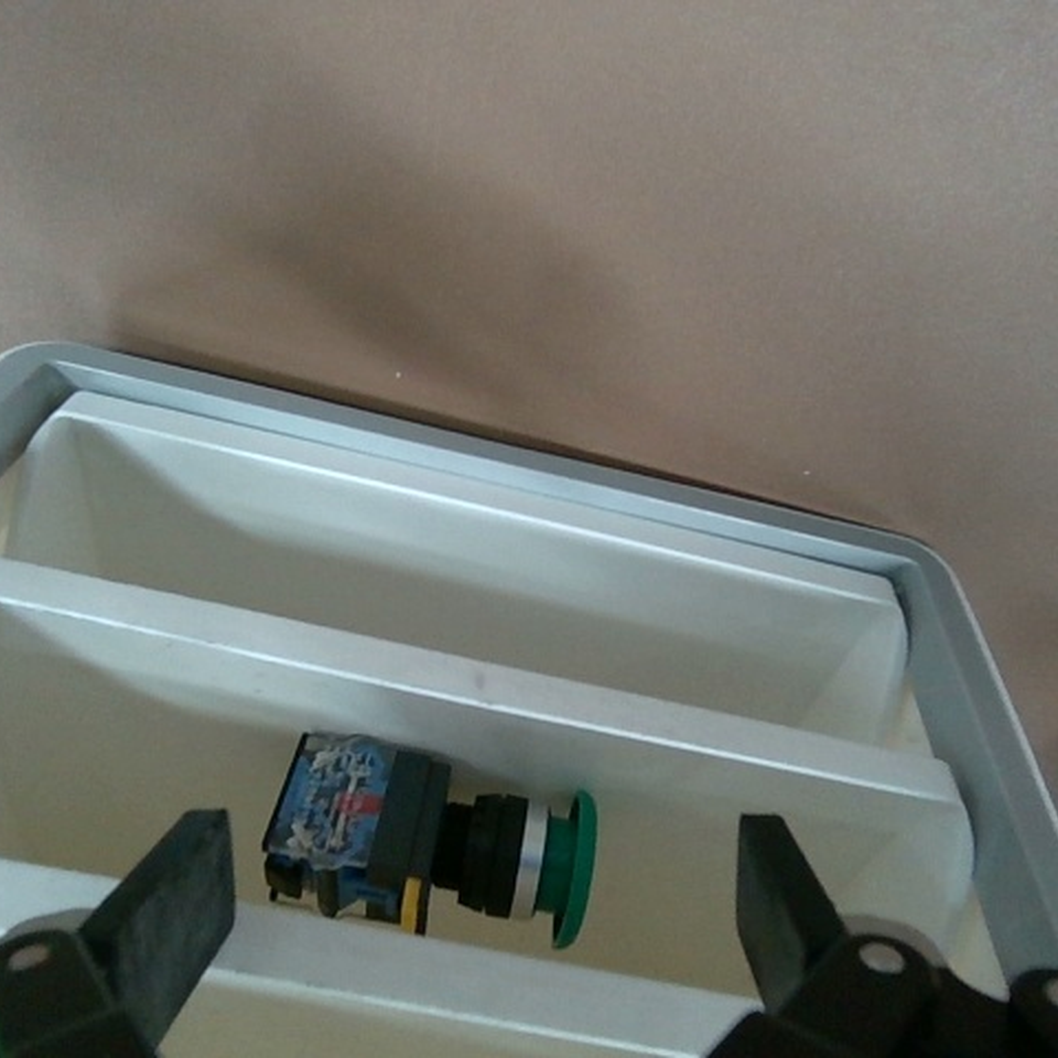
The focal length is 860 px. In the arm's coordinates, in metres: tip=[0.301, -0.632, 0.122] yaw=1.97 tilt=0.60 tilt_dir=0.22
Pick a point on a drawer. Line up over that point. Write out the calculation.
Drawer: at (488, 684)
Where the gripper would land: (486, 861)
Gap right in the image: about -0.007 m
Gap up in the image: about 0.000 m
Image right, in the arm's axes = (cos(yaw), sin(yaw)) = (cos(1.97), sin(1.97)) = (-0.389, 0.921)
Image up, in the arm's axes = (-sin(yaw), cos(yaw)) = (-0.921, -0.389)
Move = gap right * image right + gap up * image up = -0.007 * (-0.389, 0.921) + 0.000 * (-0.921, -0.389) = (0.003, -0.006) m
Goal = tip + move = (0.301, -0.632) + (0.003, -0.006) = (0.304, -0.638) m
Length of the move = sqrt(0.003^2 + (-0.006)^2) = 0.007 m
Lined up before the move (within 0.02 m)? 0.007 < 0.02, so yes
